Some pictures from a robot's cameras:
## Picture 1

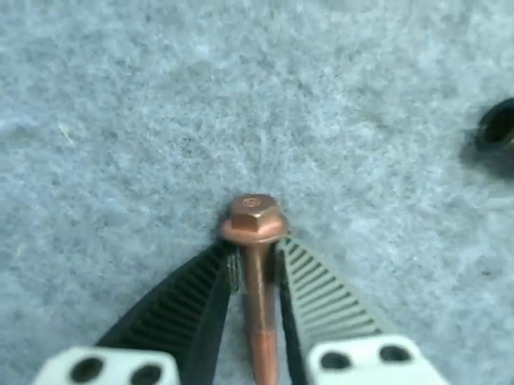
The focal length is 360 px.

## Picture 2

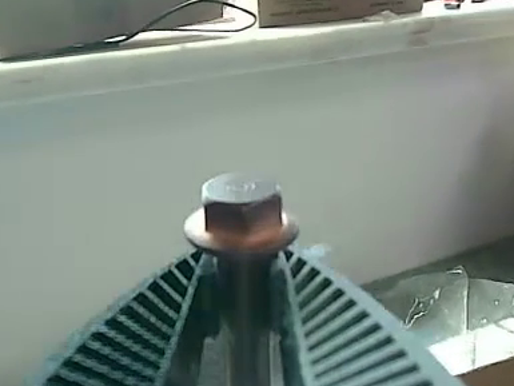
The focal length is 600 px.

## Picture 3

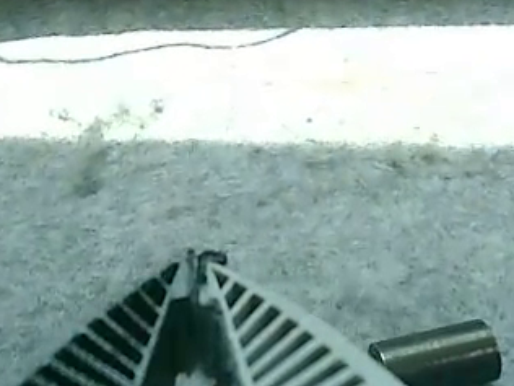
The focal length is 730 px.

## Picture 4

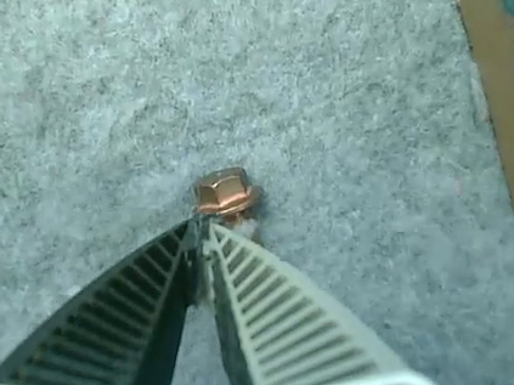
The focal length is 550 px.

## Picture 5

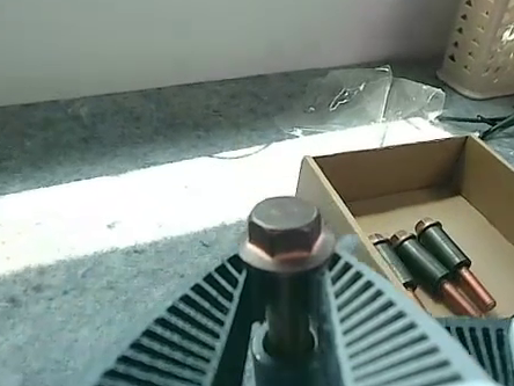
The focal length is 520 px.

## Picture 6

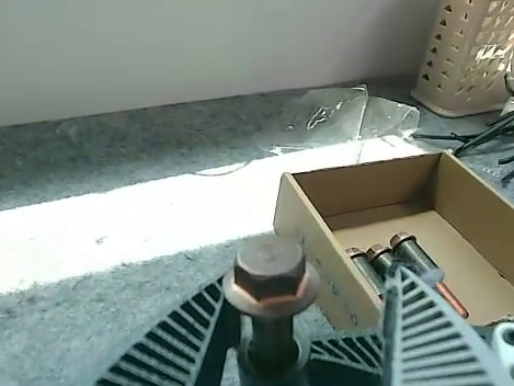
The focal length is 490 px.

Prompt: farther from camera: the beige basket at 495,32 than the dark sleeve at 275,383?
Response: yep

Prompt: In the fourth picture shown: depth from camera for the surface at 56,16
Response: approximately 5.9 in

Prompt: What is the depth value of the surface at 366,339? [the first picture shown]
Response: approximately 3.1 in

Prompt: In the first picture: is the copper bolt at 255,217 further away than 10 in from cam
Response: nope

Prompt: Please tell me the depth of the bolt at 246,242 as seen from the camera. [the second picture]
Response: approximately 4.3 in

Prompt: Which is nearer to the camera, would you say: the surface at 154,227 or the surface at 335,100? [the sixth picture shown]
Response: the surface at 154,227

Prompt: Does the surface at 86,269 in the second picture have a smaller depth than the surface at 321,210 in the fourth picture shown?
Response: nope

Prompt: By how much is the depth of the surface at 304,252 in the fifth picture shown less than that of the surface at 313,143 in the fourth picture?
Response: 1.9 in

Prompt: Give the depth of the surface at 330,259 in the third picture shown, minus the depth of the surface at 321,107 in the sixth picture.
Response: -10.3 in

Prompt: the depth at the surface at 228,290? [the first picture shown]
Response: approximately 4.4 in

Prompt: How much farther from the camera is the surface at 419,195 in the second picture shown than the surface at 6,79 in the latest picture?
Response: 7.9 in

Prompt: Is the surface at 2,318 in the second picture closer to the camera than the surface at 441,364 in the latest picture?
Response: nope

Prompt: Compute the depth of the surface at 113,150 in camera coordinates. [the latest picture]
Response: approximately 17.3 in

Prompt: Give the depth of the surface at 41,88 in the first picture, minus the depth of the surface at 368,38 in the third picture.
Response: -9.7 in

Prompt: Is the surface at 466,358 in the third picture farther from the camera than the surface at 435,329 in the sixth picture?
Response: yep

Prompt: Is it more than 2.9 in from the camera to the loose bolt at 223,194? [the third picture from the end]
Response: yep

